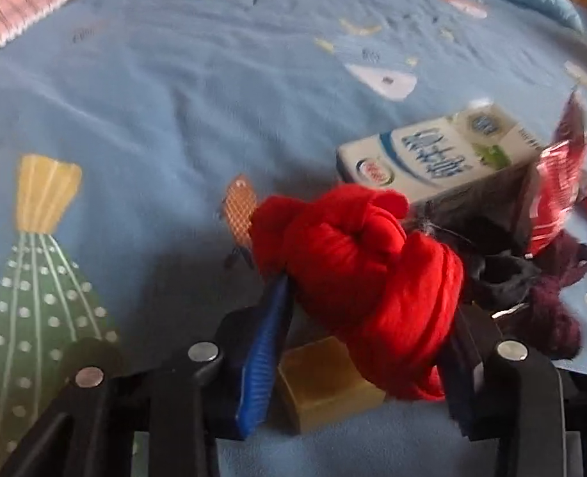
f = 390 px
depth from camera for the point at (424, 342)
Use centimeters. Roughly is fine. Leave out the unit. 9
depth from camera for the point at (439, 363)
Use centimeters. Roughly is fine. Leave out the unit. 9
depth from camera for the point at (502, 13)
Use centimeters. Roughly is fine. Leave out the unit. 73
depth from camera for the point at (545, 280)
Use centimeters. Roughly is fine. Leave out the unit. 18
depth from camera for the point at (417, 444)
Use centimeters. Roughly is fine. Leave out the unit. 14
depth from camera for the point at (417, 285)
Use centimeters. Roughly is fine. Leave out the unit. 10
